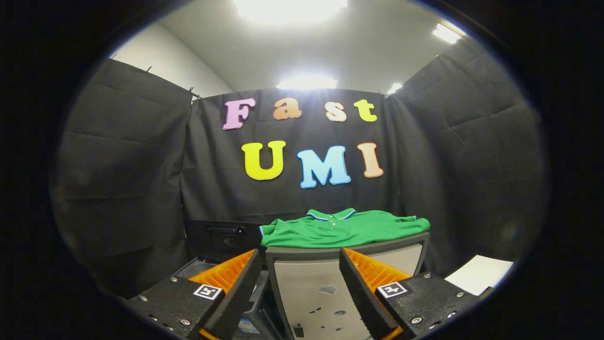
What depth would a depth sensor at the camera report for the green polo shirt at (342, 230) (metres)? -> 0.372 metres
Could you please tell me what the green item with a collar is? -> It is a short-sleeved polo shirt.
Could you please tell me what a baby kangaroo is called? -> A joey
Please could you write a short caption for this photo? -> A gripper faces a garment laid out beneath colourful letters on a black backdrop.
Guess how far the spot at (324, 292) is from the lens. I need it in metres. -> 0.296 metres
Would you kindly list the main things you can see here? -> There are colourful letters, black curtains, a green garment, a grey-framed box-like object, a white sheet, ceiling lights and two gripper fingers with orange parts.
Q: distance between the green polo shirt at (342, 230) and the spot at (224, 238) (metres)? -> 0.468 metres
